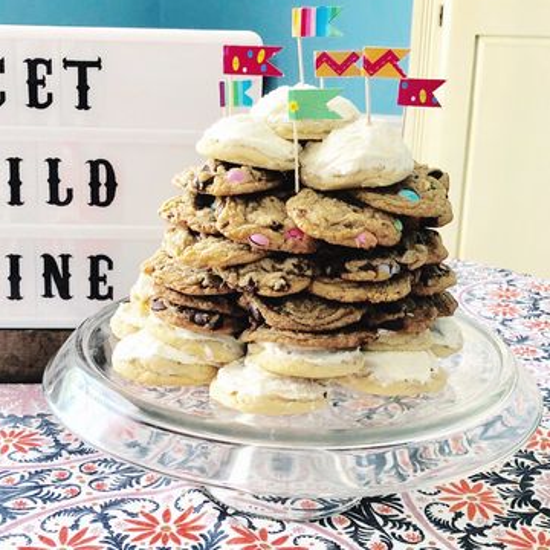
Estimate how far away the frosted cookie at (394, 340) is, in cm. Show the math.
Endpoints: (364, 345), (432, 343)
Physical size ≈ 5.5 cm
Apparent size = √((432 - 364)² + (345 - 343)²) = 68 px
Focal length ≈ 820 px
Depth = focal length · physical size / apparent size = 820 · 5.5 / 68 = 66.3 cm
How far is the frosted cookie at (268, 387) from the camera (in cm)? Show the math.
Endpoints: (218, 371), (322, 406)
Physical size ≈ 8.3 cm
Apparent size = √((322 - 218)² + (406 - 371)²) = 110 px
Depth = focal length · physical size / apparent size = 820 · 8.3 / 110 = 61.9 cm
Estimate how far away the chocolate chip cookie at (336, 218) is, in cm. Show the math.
Endpoints: (285, 207), (400, 238)
Physical size ≈ 9.1 cm
Apparent size = √((400 - 285)² + (238 - 207)²) = 119 px
Depth = focal length · physical size / apparent size = 820 · 9.1 / 119 = 62.7 cm
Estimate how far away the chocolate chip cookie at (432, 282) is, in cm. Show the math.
Endpoints: (414, 280), (456, 280)
Physical size ≈ 3.5 cm
Apparent size = 456 - 414 = 42 px
Depth = focal length · physical size / apparent size = 820 · 3.5 / 42 = 68.3 cm
